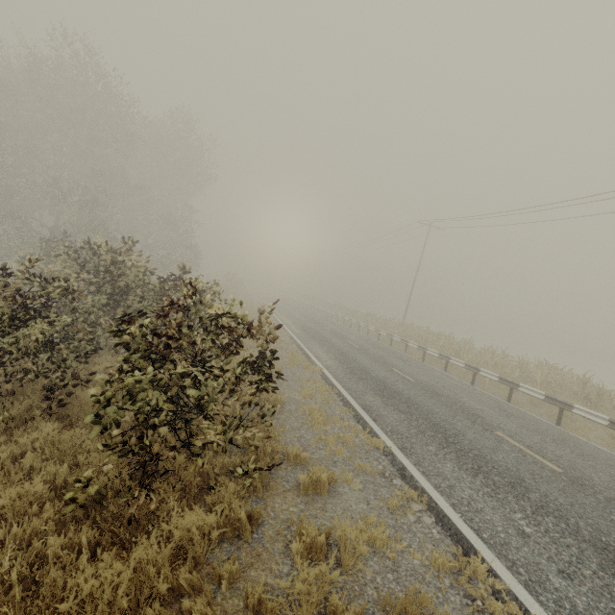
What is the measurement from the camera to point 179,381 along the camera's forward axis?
14.3 ft

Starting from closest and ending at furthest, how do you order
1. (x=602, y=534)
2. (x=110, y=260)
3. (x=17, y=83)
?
(x=602, y=534)
(x=110, y=260)
(x=17, y=83)

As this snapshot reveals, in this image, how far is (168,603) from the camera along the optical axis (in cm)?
312

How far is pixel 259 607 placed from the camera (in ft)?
10.1

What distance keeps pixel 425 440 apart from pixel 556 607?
3.71 metres

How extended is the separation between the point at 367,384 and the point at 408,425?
9.91 ft

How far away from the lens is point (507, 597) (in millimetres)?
3586

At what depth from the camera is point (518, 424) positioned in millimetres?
9500

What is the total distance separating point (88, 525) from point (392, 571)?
3713 millimetres

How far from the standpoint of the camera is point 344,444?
21.3 ft

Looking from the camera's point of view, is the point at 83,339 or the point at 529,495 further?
the point at 83,339

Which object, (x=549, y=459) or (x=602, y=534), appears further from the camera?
(x=549, y=459)

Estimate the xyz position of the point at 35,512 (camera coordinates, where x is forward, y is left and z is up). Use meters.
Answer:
(3.62, 3.21, -2.42)

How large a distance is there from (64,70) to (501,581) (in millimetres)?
31641

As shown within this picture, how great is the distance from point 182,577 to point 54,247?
16970mm

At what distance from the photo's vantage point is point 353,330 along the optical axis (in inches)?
1088

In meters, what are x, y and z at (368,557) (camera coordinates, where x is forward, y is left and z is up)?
(3.93, -0.78, -3.20)

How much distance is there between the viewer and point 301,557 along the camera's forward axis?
3668 mm

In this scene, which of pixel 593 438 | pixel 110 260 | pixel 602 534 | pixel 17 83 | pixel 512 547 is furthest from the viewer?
pixel 17 83

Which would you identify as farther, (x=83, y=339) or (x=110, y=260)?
(x=110, y=260)

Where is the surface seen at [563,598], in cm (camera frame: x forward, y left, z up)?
(363, -303, -344)
